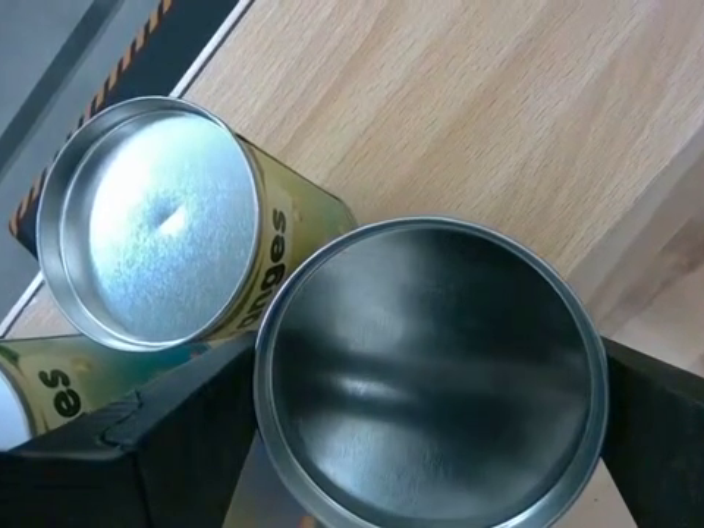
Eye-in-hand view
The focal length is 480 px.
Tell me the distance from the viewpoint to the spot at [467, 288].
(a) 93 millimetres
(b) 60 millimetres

a

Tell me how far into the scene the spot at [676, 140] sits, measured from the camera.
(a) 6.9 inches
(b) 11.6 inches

a

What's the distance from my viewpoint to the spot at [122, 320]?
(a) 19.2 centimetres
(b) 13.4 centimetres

b

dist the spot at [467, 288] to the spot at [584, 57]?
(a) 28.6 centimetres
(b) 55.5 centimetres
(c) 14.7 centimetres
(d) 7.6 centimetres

c

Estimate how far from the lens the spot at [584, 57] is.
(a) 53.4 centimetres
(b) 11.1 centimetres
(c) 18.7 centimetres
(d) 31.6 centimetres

c

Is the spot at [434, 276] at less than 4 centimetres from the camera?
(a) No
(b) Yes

a

